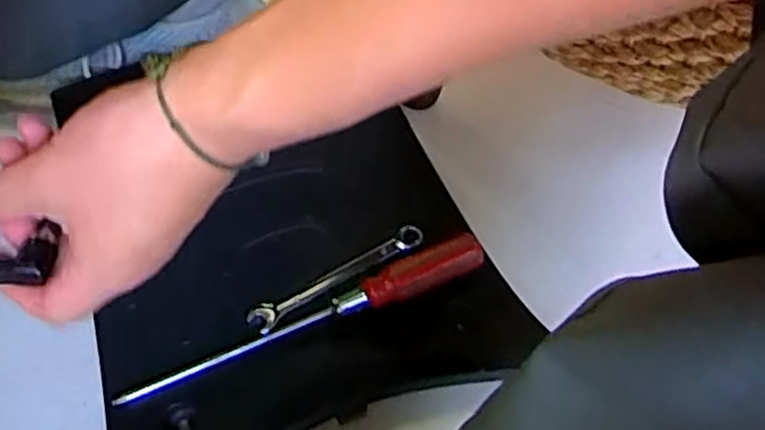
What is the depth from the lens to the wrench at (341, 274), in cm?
50.6
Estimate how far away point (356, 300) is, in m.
0.47
